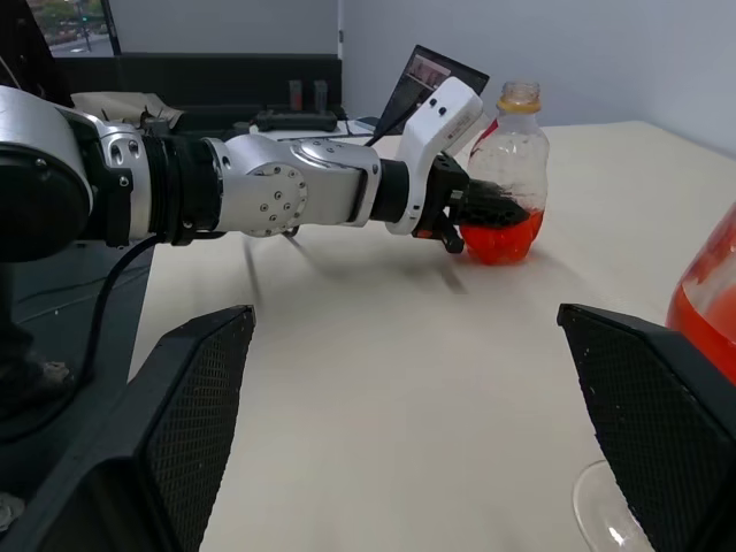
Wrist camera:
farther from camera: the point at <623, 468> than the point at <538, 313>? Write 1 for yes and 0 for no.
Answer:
0
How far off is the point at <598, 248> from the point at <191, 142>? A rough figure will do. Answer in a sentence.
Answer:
It comes to 368 millimeters.
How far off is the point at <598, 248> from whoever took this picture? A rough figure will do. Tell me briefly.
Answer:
Somewhere near 429 millimeters.
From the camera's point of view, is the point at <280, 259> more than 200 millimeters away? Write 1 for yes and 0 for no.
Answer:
1
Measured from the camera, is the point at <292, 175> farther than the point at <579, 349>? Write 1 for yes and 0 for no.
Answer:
1
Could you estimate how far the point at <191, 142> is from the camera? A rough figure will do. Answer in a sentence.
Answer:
The point at <191, 142> sits about 281 millimeters away.
